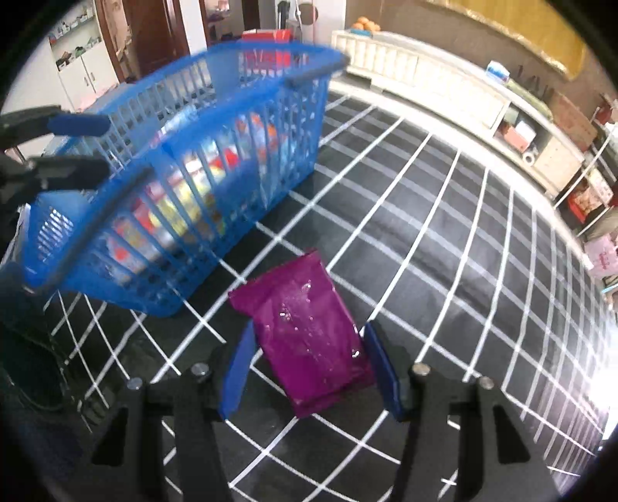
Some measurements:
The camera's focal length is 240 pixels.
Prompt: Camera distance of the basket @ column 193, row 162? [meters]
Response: 0.095 m

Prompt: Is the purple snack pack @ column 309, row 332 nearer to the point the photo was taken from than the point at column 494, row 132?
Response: yes

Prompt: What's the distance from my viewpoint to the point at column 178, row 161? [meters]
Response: 0.084 m

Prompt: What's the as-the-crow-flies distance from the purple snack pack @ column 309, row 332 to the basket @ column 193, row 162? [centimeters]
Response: 10.1 cm

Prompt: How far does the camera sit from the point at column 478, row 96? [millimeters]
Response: 807 mm

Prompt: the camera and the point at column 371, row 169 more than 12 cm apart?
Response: yes

